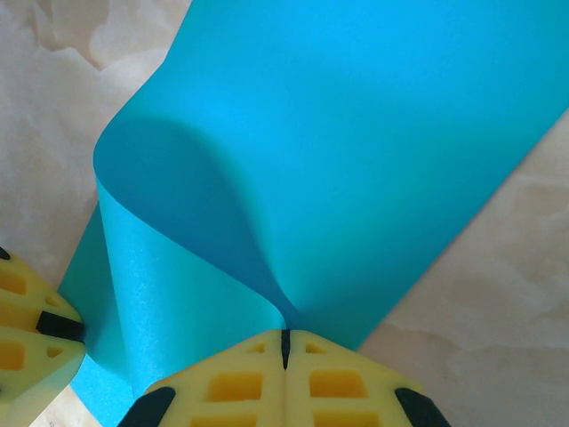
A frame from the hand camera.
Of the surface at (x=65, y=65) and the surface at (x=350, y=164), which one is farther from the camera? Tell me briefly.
It would be the surface at (x=65, y=65).
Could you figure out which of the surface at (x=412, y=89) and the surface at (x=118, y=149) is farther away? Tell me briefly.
I'd go with the surface at (x=118, y=149).
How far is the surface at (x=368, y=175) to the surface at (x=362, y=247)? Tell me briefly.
approx 0.7 inches
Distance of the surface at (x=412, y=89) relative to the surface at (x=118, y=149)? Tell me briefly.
The distance is about 3.5 inches.
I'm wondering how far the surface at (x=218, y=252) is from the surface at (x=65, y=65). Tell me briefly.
Estimated: 3.6 inches.
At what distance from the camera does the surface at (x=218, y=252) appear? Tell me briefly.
Approximately 3.9 inches.
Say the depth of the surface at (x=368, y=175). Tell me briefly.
That's 3.3 inches.
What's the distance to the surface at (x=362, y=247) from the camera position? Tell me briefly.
About 3.4 inches from the camera.
